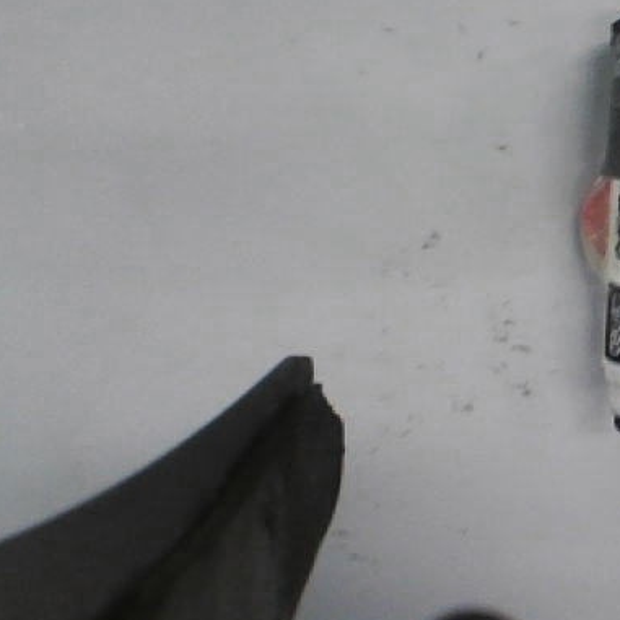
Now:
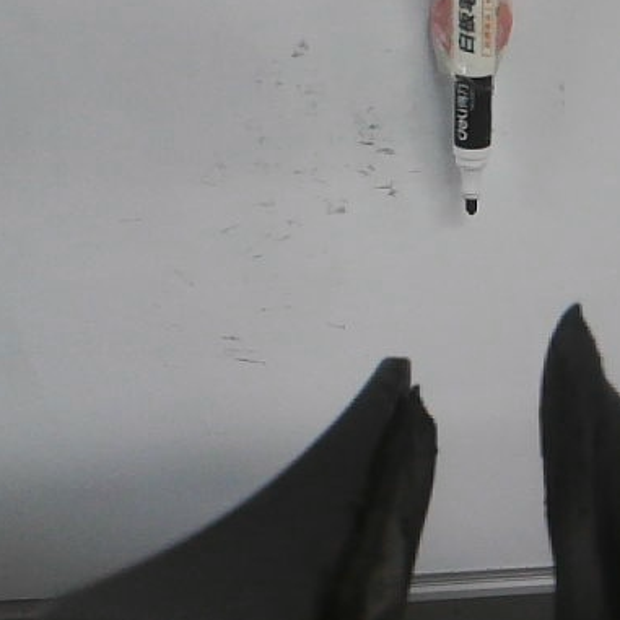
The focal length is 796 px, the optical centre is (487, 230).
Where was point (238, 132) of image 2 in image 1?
[360, 323]
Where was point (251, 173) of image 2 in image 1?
[371, 365]
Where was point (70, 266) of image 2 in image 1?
hidden
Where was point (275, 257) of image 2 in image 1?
[393, 454]
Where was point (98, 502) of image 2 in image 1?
out of view
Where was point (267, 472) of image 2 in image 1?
out of view
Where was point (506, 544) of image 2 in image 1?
out of view
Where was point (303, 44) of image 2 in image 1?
[435, 235]
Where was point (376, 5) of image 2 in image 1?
[519, 195]
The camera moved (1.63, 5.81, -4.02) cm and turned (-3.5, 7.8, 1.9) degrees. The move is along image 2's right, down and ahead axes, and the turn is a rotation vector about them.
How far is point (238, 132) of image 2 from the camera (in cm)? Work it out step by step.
Same point in image 1: (360, 323)
Lens distortion: small
Without the rotation = (360, 323) rotated by (3.5, -7.8, -1.9) degrees = (249, 282)
Disparity in y = 282 - 132 = 150 px
Pixels from centre = 282 - 230 = 52 px
Depth = (focal length * move down - pixels from centre * move ahead) / disparity = (796 * 5.81 - 52 * (-4.02)) / 150 = (4624.76 - (-209.04)) / 150 = 4833.8 / 150 = 32.2 cm
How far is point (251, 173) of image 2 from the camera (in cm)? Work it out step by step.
Same point in image 1: (371, 365)
Lens distortion: small
Without the rotation = (371, 365) rotated by (3.5, -7.8, -1.9) degrees = (263, 324)
Disparity in y = 324 - 173 = 151 px
Pixels from centre = 324 - 230 = 94 px
Depth = (focal length * move down - pixels from centre * move ahead) / disparity = (796 * 5.81 - 94 * (-4.02)) / 151 = (4624.76 - (-377.88)) / 151 = 5002.64 / 151 = 33.1 cm
